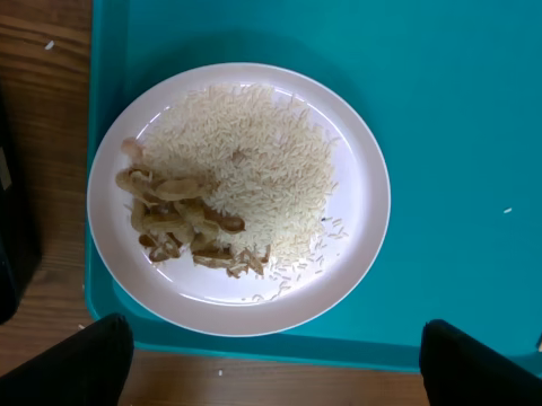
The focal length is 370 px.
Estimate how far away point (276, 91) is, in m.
0.21
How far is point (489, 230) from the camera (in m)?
0.27
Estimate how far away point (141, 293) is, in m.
0.25
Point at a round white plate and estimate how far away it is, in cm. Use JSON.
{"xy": [212, 303], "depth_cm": 26.8}
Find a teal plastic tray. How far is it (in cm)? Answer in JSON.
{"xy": [488, 85], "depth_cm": 22.8}
